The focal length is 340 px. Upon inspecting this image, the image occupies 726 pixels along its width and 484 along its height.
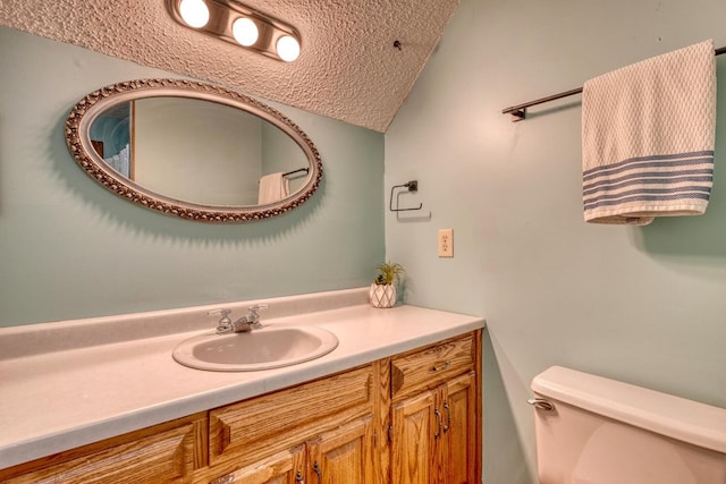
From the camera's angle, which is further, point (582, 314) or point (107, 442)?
point (582, 314)

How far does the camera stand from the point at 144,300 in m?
1.14

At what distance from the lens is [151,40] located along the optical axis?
3.65 ft

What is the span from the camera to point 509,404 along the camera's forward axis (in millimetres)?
1325

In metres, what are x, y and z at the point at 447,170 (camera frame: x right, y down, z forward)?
(0.38, -0.32, 1.52)

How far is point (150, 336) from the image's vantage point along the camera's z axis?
44.0 inches

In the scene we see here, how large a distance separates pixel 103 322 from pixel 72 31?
885mm

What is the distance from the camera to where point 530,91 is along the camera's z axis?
49.6 inches

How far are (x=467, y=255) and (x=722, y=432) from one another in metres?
0.85

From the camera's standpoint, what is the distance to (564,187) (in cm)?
117

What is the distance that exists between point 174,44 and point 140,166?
43cm

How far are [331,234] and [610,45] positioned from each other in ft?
4.01

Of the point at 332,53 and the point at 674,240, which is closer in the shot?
the point at 674,240

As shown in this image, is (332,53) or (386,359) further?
(332,53)

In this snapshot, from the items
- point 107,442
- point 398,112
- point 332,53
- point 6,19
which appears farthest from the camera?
point 398,112

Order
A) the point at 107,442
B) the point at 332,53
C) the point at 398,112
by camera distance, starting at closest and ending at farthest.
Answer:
the point at 107,442
the point at 332,53
the point at 398,112

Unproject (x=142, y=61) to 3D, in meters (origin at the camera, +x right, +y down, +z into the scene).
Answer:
(-0.74, -0.60, 1.13)

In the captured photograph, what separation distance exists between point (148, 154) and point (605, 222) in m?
1.48

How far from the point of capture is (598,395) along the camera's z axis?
0.94 meters

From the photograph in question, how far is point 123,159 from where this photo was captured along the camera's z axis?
1.09 m

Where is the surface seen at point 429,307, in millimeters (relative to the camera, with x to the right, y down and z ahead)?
(312, 310, 1593)

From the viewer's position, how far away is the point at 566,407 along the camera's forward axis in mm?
975

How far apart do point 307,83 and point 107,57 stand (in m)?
0.70
